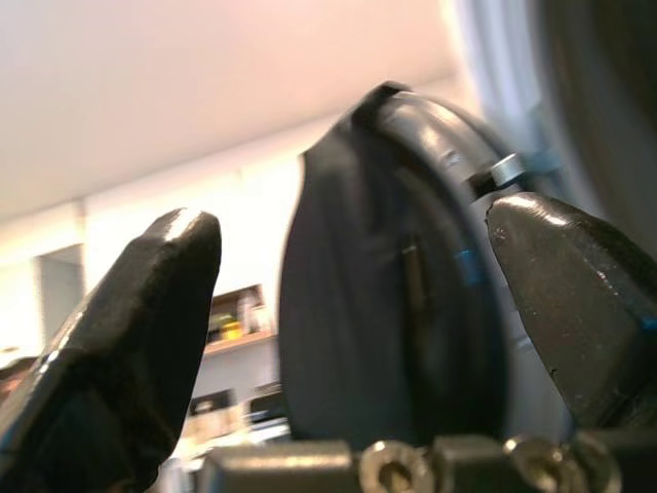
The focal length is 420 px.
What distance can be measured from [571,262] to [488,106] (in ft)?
0.93

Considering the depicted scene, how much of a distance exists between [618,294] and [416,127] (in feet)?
1.00

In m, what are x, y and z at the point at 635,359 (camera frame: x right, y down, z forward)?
(0.045, 0.017, 0.060)

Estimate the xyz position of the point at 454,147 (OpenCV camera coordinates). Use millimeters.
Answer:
(98, -73, 321)

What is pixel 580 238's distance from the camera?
70 mm

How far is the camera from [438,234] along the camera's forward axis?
0.33m

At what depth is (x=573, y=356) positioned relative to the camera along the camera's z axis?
2.85 inches

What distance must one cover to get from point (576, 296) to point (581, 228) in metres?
0.01

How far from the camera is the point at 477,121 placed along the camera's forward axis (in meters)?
0.32

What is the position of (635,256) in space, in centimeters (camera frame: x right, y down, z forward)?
(4.9, 0.2, 6.6)

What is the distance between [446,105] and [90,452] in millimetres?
345

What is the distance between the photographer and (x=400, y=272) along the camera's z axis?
32.7cm

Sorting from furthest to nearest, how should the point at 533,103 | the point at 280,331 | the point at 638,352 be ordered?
the point at 280,331
the point at 533,103
the point at 638,352

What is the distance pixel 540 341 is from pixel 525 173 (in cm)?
23.9

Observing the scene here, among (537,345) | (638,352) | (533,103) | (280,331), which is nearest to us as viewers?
(638,352)

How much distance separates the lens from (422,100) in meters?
0.36

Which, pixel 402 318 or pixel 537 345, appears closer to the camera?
pixel 537 345

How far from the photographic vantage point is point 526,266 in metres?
0.09

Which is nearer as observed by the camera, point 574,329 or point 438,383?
point 574,329

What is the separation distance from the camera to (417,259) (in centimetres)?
33.2

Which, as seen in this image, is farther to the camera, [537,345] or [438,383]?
[438,383]

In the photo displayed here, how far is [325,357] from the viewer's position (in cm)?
40.8
